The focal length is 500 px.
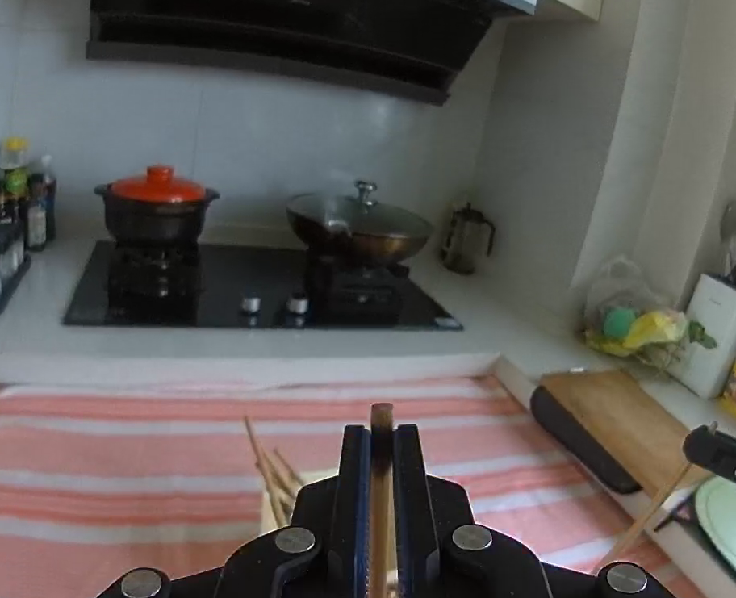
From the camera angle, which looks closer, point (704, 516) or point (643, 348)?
point (704, 516)

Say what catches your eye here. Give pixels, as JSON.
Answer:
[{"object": "wooden chopstick", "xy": [377, 595]}]

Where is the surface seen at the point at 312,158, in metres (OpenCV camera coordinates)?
(-0.141, -0.358, 1.233)

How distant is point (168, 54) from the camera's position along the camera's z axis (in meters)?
0.928

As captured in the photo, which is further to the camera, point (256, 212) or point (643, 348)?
point (256, 212)

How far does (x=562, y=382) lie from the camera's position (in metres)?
0.815

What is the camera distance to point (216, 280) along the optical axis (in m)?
0.978

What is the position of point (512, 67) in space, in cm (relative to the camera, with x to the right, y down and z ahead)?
(39.3, -64.0, 123.1)

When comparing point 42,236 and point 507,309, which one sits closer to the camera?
point 42,236

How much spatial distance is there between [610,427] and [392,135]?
3.010 ft

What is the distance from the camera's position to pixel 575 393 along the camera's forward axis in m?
0.781

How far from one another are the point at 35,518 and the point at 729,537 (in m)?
0.852

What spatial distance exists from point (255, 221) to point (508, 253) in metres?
0.655

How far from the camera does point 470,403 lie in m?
0.839

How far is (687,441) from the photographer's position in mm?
228

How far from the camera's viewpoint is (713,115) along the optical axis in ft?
2.800

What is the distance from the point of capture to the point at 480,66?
4.200 ft

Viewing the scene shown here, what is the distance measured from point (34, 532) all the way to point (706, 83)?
1.410 meters
